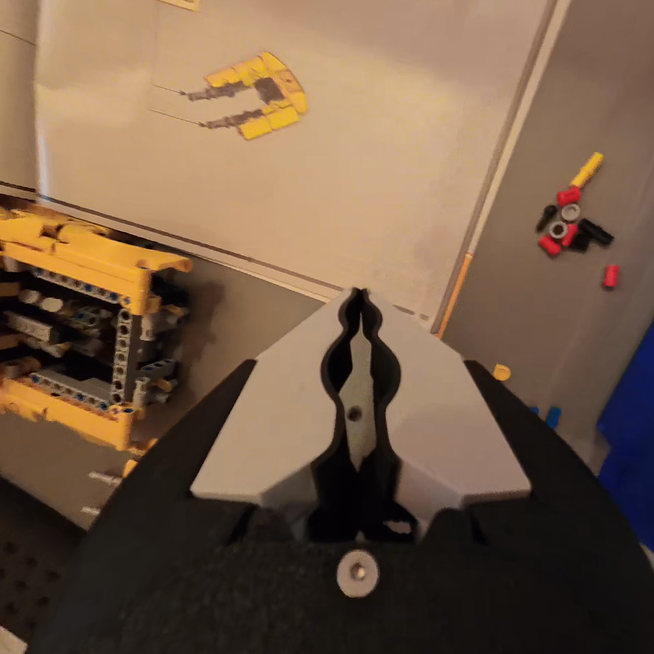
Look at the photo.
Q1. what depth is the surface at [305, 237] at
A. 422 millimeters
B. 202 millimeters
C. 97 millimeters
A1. B

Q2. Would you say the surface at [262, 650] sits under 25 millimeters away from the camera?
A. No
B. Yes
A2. A

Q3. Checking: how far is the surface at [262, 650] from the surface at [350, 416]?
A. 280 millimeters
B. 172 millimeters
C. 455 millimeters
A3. B

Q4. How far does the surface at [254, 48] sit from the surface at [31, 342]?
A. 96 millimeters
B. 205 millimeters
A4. B

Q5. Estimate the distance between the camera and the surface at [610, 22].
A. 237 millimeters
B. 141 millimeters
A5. B

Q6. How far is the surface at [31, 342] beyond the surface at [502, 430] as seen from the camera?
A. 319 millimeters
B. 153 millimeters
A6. B

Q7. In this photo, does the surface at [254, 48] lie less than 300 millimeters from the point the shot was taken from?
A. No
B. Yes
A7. B

